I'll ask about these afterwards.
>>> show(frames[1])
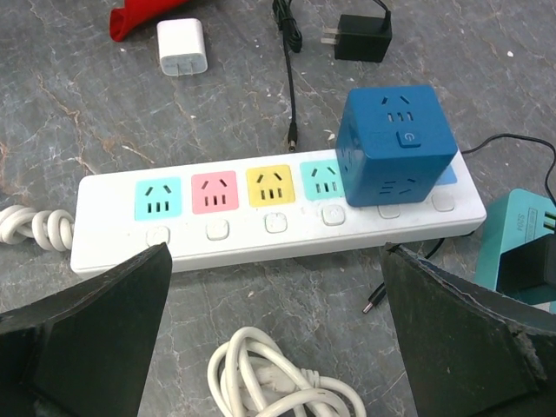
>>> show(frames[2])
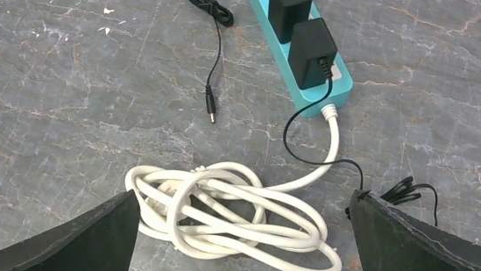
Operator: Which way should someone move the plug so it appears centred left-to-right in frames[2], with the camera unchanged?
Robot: left
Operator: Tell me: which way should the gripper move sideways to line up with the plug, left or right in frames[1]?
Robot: right
